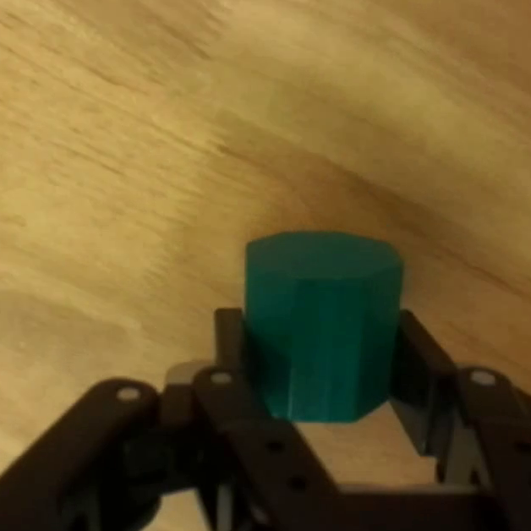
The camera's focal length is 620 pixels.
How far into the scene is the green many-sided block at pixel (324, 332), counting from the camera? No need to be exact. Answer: 14 centimetres
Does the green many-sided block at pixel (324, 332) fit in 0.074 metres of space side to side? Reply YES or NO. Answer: YES
